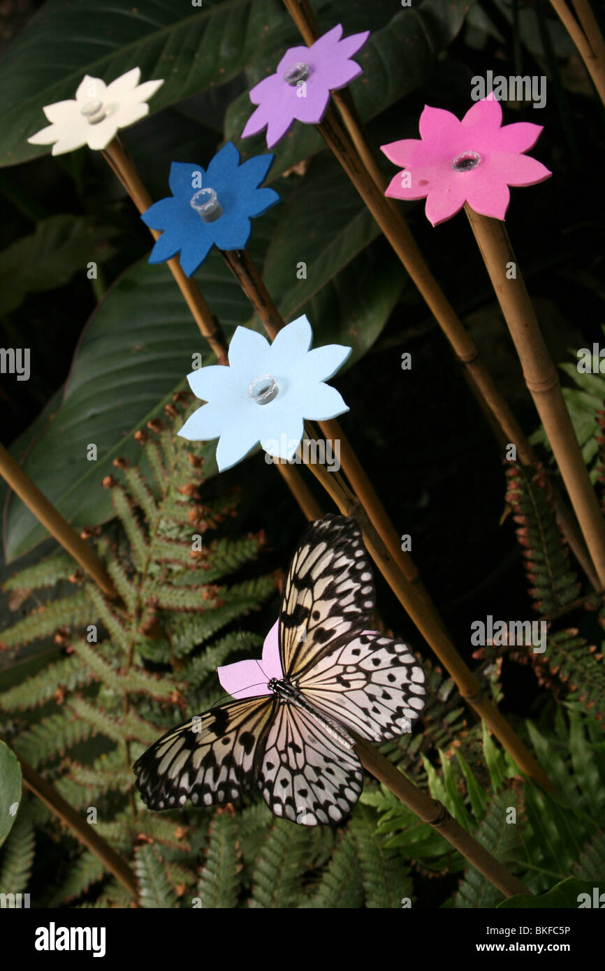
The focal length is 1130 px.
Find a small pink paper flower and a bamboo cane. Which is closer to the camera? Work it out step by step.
Small pink paper flower: pixel (465, 161), depth ≈ 54.3 cm
Bamboo cane: pixel (432, 630), depth ≈ 63.4 cm
Compare the depths: 54.3 < 63.4
Closer: small pink paper flower
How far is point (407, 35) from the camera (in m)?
0.86
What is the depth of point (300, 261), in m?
0.95
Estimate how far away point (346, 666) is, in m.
0.52
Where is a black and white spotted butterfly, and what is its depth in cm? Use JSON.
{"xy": [300, 699], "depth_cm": 52.2}
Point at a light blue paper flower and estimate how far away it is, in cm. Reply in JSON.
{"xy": [264, 393], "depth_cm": 51.0}
